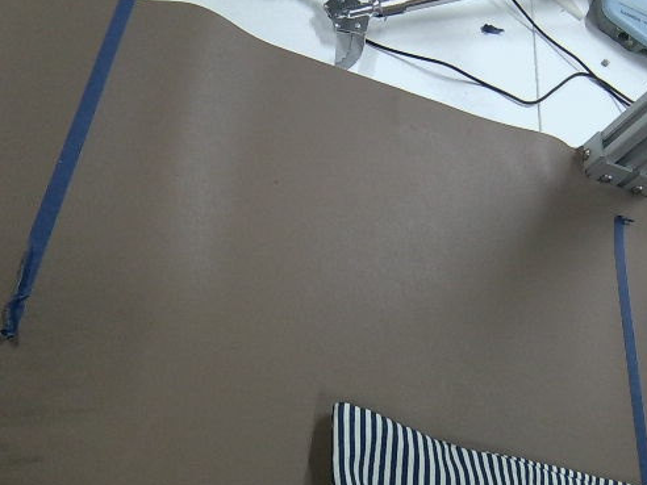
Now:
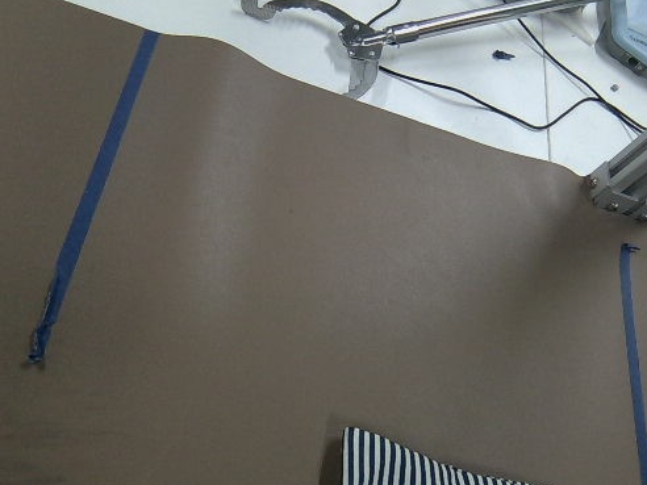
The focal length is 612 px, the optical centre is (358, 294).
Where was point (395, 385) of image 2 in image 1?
[386, 360]
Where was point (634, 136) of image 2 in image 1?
[625, 109]
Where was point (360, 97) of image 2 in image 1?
[348, 68]
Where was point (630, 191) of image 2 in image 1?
[624, 161]
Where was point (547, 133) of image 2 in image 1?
[538, 108]
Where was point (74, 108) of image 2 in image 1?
[46, 75]
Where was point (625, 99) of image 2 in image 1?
[615, 74]
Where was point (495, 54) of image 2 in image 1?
[483, 28]
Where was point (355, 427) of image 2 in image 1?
[345, 402]
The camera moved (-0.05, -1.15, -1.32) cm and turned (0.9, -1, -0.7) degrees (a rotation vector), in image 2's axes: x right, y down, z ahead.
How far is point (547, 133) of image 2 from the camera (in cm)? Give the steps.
Match in image 1: (538, 108)
Lens distortion: small
Without the rotation = (538, 108) rotated by (-0.9, 1, 0.7) degrees = (551, 120)
Shift in y = 120 - 133 = -13 px
Pixels from centre = 120 - 294 = -174 px
Depth = (focal length · move down - pixels from centre · move ahead) / shift = (612 · (-1.15) - (-174) · (-1.32)) / (-13) = (-703.8 - 229.68) / (-13) = -933.48 / (-13) = 71.8 cm
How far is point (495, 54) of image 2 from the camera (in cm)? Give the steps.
Match in image 1: (483, 28)
Lens distortion: small
Without the rotation = (483, 28) rotated by (-0.9, 1, 0.7) degrees = (496, 40)
Shift in y = 40 - 54 = -14 px
Pixels from centre = 40 - 294 = -254 px
Depth = (focal length · move down - pixels from centre · move ahead) / shift = (612 · (-1.15) - (-254) · (-1.32)) / (-14) = (-703.8 - 335.28) / (-14) = -1039.08 / (-14) = 74.2 cm
